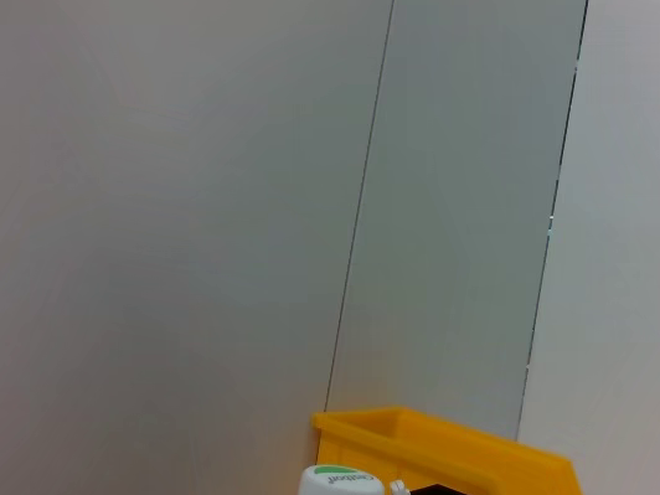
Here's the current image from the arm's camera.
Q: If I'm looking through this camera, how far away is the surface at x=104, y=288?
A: The surface at x=104, y=288 sits 51 cm from the camera.
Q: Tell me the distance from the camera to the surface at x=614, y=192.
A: The distance from the camera to the surface at x=614, y=192 is 97 cm.
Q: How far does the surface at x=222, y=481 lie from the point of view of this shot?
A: The estimated depth of the surface at x=222, y=481 from the camera is 61 cm.
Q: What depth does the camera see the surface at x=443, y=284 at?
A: By my estimate, the surface at x=443, y=284 is 83 cm from the camera.
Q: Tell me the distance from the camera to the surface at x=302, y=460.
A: The depth of the surface at x=302, y=460 is 68 cm.
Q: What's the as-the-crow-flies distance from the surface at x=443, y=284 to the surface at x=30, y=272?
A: In the real scene, the surface at x=443, y=284 and the surface at x=30, y=272 are separated by 47 cm, point to point.
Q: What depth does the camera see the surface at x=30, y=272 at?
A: From where the picture was taken, the surface at x=30, y=272 is about 47 cm away.
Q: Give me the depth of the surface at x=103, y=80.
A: From the viewpoint of this photo, the surface at x=103, y=80 is 49 cm away.
